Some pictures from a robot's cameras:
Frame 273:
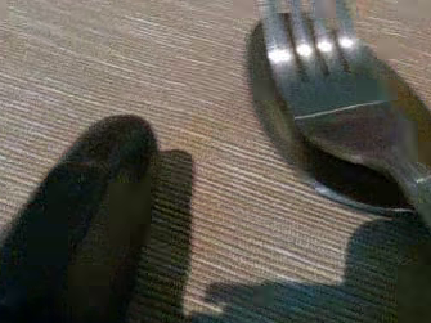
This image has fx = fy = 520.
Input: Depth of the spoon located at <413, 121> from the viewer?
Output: 11.6 centimeters
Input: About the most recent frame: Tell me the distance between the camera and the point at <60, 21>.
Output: 15.4 centimeters
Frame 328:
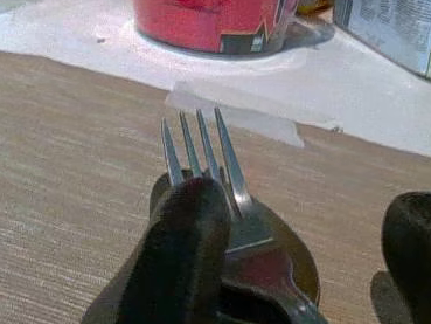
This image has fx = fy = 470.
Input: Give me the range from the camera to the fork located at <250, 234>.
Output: 14.1 centimeters
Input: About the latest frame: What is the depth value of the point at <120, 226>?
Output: 14.7 centimeters
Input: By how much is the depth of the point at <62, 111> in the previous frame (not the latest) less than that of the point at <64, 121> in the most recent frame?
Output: 7.0 centimeters
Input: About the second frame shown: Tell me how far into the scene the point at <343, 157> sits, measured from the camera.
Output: 19.4 centimeters
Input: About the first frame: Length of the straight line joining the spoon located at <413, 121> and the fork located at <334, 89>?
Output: 2.0 centimeters
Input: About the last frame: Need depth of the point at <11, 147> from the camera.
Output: 17.9 centimeters
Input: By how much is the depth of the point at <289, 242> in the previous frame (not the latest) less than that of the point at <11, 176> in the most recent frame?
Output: 6.2 centimeters
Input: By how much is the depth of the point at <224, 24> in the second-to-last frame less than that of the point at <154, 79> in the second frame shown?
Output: 9.8 centimeters
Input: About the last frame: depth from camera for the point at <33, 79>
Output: 23.0 centimeters
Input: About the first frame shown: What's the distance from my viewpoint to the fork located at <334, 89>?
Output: 11.6 centimeters
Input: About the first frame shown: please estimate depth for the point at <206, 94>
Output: 13.2 centimeters
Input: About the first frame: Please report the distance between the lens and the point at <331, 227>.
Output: 10.4 centimeters
